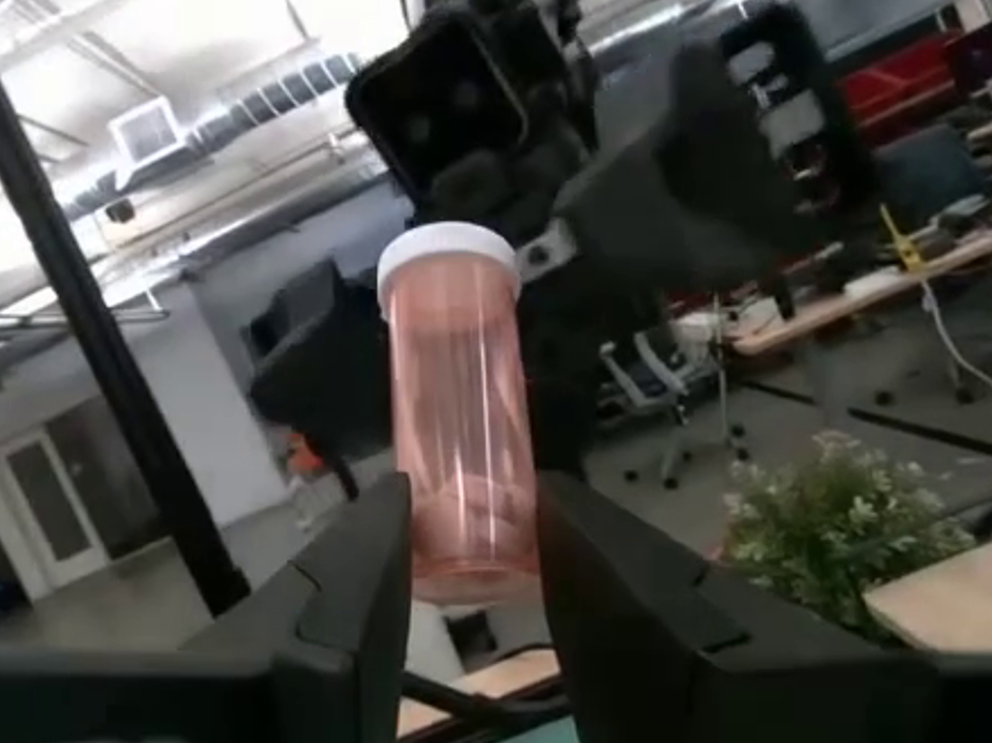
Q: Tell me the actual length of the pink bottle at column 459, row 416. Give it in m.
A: Around 0.064 m.
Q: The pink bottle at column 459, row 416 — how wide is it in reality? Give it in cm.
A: Around 2.1 cm.
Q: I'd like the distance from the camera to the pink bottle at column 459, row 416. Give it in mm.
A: Around 109 mm.
